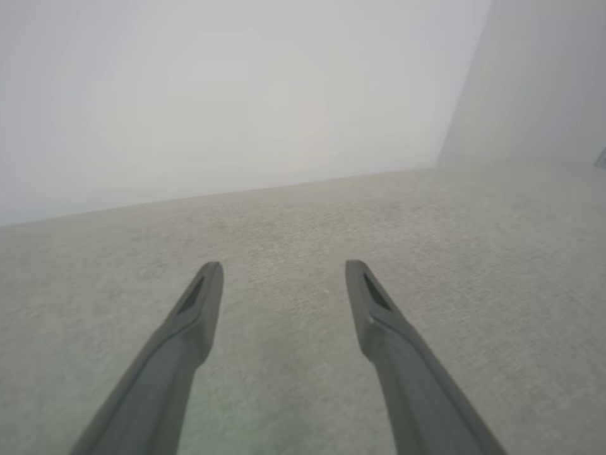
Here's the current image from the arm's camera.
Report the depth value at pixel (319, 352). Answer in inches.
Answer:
6.5
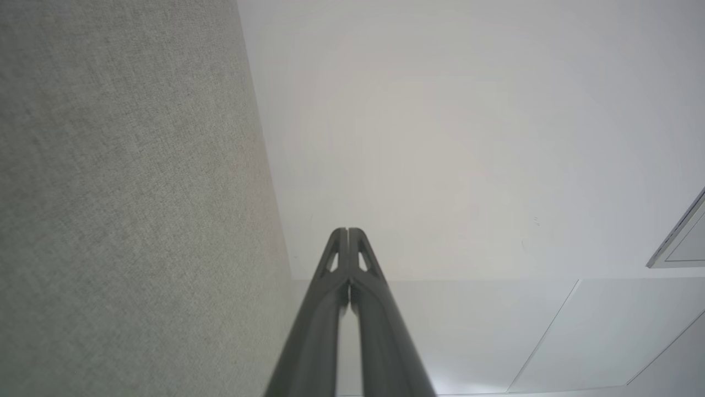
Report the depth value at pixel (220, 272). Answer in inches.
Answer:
9.4
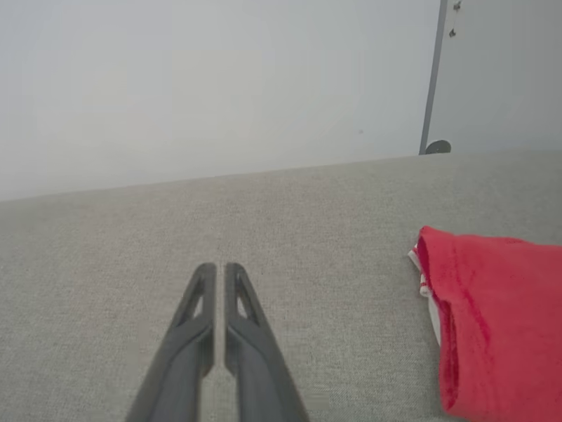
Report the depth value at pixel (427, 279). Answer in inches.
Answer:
9.7
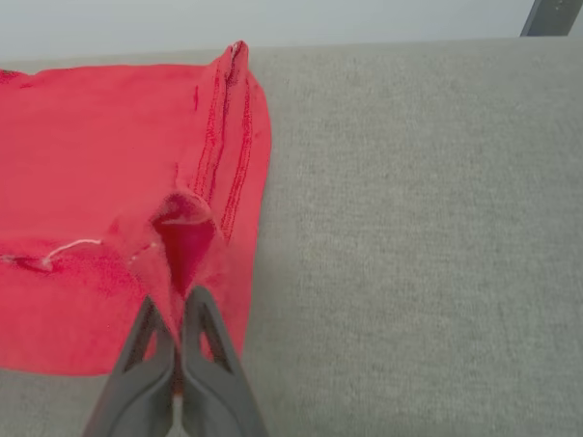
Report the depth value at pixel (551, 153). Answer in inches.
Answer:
11.9
